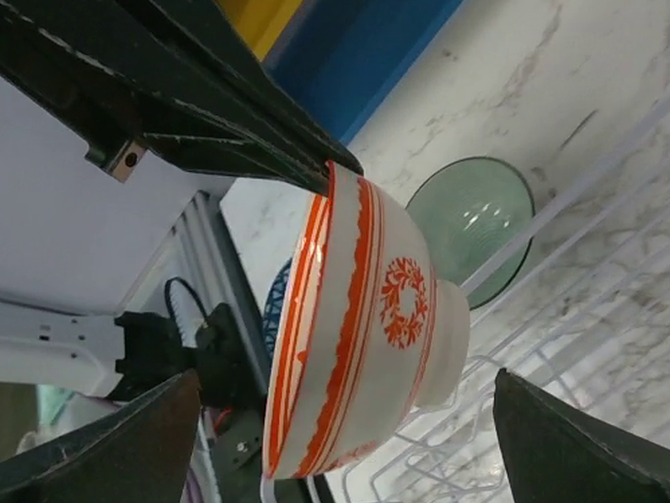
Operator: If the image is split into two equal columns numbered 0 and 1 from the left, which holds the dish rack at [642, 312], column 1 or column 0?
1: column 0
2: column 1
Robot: 2: column 1
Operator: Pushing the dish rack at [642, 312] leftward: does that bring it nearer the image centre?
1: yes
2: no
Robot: 1: yes
